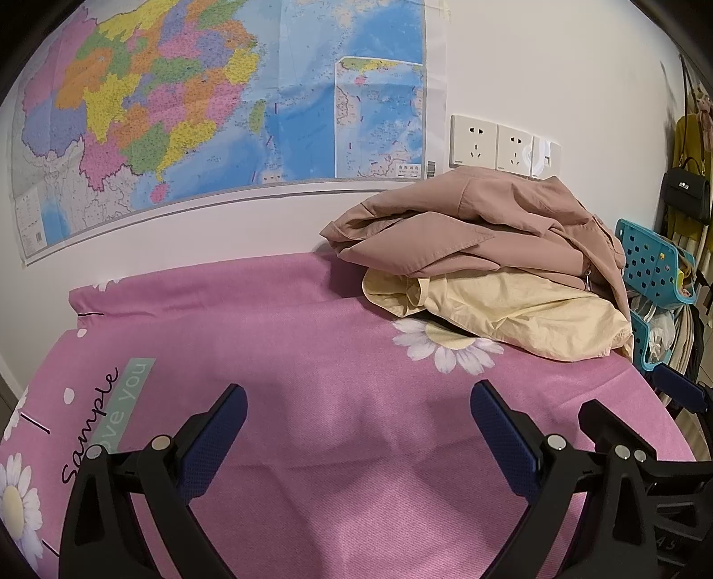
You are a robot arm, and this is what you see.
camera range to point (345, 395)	26.5 cm
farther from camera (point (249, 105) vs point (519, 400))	point (249, 105)
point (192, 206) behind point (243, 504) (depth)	22.9 cm
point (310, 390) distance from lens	27.0 cm
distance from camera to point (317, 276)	43.2 cm
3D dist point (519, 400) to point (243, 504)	29.0 cm
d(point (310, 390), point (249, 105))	39.9 cm
